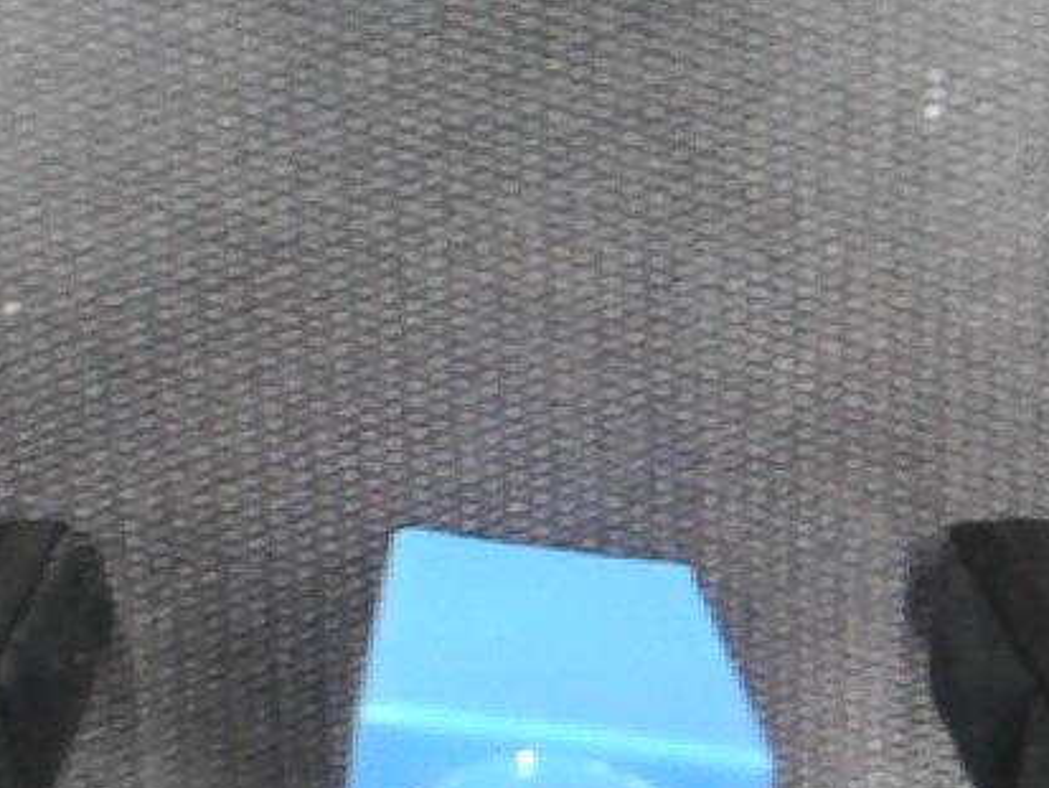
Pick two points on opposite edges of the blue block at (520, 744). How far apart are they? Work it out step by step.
Actual span ≈ 3.0 cm
Endpoints: (355, 724), (774, 776)
Span in the image = √((774 − 355)² + (776 − 724)²) = 422 px
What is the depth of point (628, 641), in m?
0.108
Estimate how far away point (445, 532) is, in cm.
12.9
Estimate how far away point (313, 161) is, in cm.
12.5
